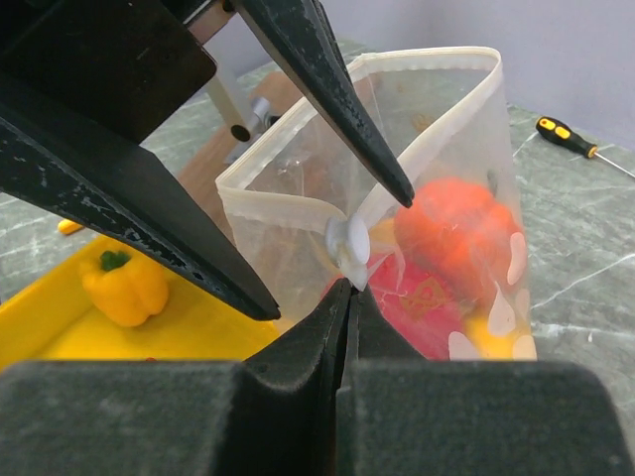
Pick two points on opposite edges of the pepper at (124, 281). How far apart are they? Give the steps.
Actual size ≈ 8.0 cm
Edges: (109, 250), (144, 320)
Apparent size = √((144 − 109)² + (320 − 250)²) = 78 px
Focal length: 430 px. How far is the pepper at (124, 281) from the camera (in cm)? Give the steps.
Depth = focal length × actual size / apparent size = 430 × 8.0 / 78 = 44.1 cm
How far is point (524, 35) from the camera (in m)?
0.567
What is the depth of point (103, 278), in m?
0.400
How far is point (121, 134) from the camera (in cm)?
13.7
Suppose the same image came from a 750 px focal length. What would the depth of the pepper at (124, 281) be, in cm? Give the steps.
Depth = focal length × actual size / apparent size = 750 × 8.0 / 78 = 76.9 cm
